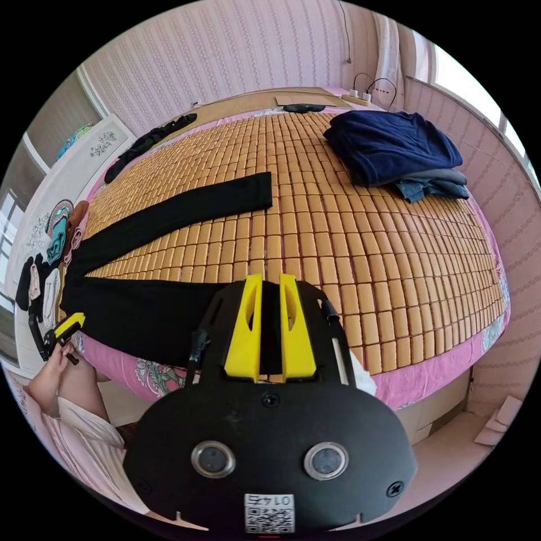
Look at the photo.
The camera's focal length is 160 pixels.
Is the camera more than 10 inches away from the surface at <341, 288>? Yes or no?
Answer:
no
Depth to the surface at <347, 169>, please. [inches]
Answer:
10.6 inches
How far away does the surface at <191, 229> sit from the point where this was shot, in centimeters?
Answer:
26.5 centimeters
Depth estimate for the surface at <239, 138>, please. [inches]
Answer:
15.0 inches
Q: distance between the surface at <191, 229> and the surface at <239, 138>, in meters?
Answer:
0.368 meters
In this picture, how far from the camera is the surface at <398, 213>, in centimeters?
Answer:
21.7 centimeters
